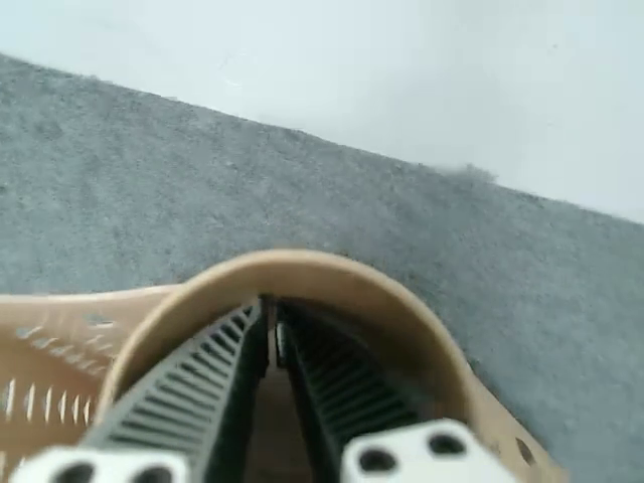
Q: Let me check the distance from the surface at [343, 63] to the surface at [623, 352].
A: 27.1 centimeters
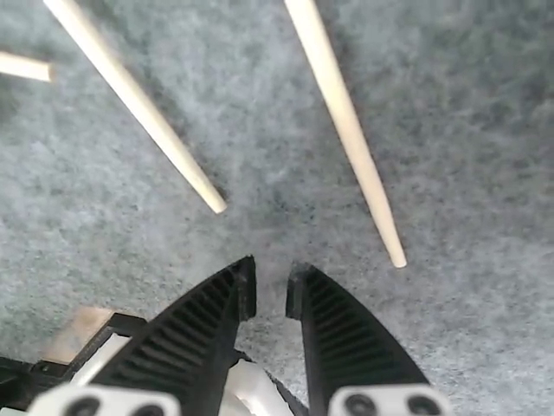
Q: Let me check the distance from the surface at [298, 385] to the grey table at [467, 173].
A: 11.6 centimeters
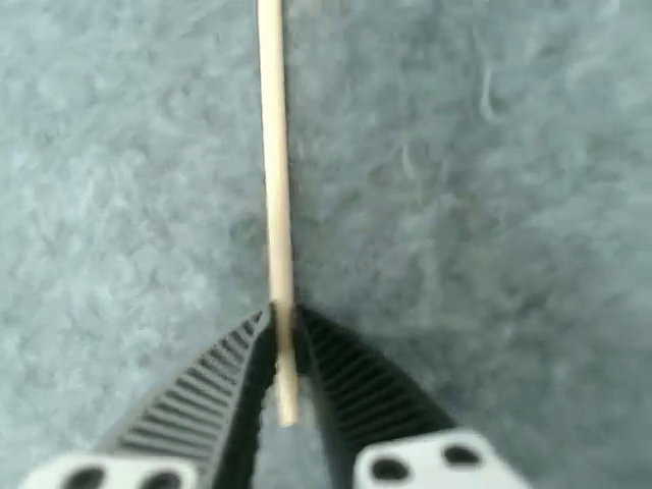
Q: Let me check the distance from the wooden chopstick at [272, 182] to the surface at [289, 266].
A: 2.2 centimeters
